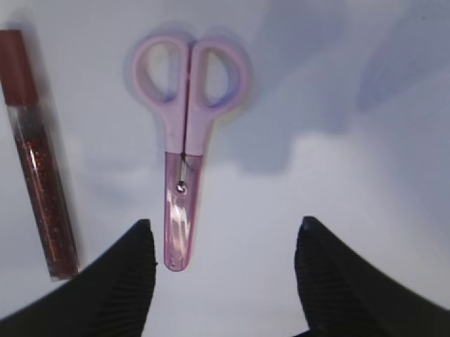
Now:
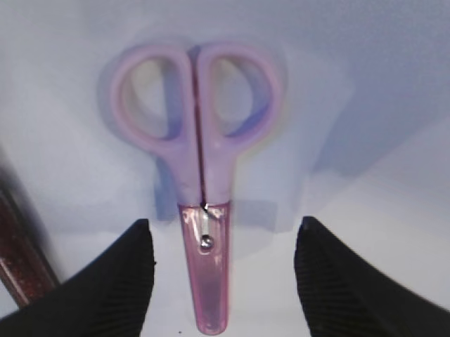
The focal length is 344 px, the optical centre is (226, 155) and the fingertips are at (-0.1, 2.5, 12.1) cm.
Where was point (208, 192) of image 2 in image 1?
[187, 145]
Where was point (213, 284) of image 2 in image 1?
[181, 223]
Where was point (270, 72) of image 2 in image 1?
[240, 62]
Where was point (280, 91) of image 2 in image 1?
[246, 78]
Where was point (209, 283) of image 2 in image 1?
[178, 222]
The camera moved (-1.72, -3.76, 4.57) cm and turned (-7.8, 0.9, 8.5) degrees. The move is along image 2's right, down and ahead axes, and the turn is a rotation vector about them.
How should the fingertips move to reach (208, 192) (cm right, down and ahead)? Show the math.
Same point in image 1: (187, 145)
Lens distortion: small
Without the rotation = (187, 145) rotated by (7.8, -0.9, -8.5) degrees = (176, 104)
Parallax in y = 104 - 192 = -88 px
Pixels from centre = 104 - 155 = -51 px
Depth = (focal length * move down - pixels from centre * move ahead) / parallax = (344 * (-3.76) - (-51) * 4.57) / (-88) = (-1293.44 - (-233.07)) / (-88) = -1060.37 / (-88) = 12.0 cm
Right of the camera = (x - centre x) * depth / focal length = (208 - 226) * 12.0 / 344 = -0.6 cm
Down from the camera = (y - centre y) * depth / focal length = (192 - 155) * 12.0 / 344 = 1.3 cm
Offset = (right, down, depth) - fingertips = (-0.6, 1.3, 12.0) - (-0.1, 2.5, 12.1) = (-0.5, -1.2, -0.1) cm
Between the fingers? maybe
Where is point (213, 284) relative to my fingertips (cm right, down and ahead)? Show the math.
Same point in image 1: (181, 223)
Lens distortion: small
Without the rotation = (181, 223) rotated by (7.8, -0.9, -8.5) degrees = (183, 182)
Parallax in y = 182 - 284 = -102 px
Pixels from centre = 182 - 155 = 27 px
Depth = (focal length * move down - pixels from centre * move ahead) / parallax = (344 * (-3.76) - 27 * 4.57) / (-102) = (-1293.44 - 123.39) / (-102) = -1416.83 / (-102) = 13.9 cm
Right of the camera = (x - centre x) * depth / focal length = (213 - 226) * 13.9 / 344 = -0.5 cm
Down from the camera = (y - centre y) * depth / focal length = (284 - 155) * 13.9 / 344 = 5.2 cm
Offset = (right, down, depth) - fingertips = (-0.5, 5.2, 13.9) - (-0.1, 2.5, 12.1) = (-0.4, 2.7, 1.8) cm
Between the fingers? no
